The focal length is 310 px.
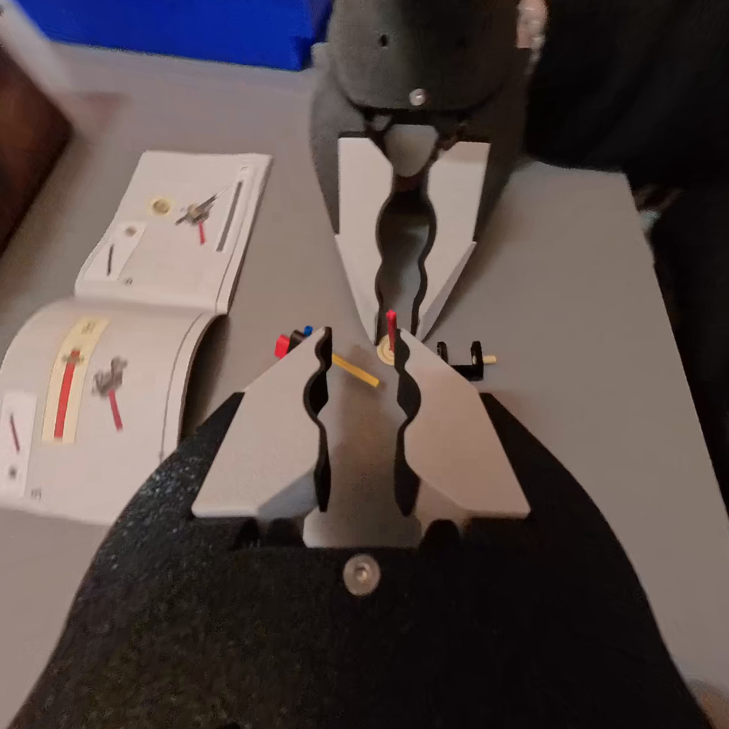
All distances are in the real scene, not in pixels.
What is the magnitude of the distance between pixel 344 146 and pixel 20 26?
452mm

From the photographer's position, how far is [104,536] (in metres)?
0.157

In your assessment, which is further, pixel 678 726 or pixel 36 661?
pixel 36 661

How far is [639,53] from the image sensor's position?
176 mm

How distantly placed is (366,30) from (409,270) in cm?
11.2

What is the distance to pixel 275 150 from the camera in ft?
0.802

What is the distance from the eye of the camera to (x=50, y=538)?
0.518 feet

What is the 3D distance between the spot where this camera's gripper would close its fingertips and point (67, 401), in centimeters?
16.2

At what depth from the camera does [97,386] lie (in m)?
0.163

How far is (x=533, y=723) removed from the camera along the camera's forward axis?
0.121 ft

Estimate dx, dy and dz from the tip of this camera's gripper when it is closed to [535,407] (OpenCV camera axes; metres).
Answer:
(0.097, 0.039, 0.020)

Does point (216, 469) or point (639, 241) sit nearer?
point (216, 469)

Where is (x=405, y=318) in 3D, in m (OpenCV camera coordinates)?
(0.026, -0.029, 0.193)

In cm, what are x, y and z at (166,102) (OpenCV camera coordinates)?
(-17.3, -22.9, 26.7)

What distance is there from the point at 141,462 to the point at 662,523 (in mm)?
266

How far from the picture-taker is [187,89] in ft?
0.891

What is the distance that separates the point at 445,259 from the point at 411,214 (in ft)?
0.282

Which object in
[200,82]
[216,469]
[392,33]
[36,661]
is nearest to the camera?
[216,469]

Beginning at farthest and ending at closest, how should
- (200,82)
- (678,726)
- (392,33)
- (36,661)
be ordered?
(200,82), (36,661), (392,33), (678,726)

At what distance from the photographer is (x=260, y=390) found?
96 mm

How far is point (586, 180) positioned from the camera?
8.86 inches

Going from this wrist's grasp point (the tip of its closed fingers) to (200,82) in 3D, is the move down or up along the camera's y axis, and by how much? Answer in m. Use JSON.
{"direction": "up", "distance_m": 0.238}

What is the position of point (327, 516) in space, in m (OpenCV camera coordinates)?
(-0.019, 0.079, 0.158)

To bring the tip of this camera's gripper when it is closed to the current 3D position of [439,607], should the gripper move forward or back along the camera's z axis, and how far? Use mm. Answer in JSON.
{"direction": "back", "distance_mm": 106}

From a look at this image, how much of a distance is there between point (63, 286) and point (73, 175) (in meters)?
0.104

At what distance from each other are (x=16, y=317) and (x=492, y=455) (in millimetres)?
293

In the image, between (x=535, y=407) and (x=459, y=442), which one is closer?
(x=459, y=442)
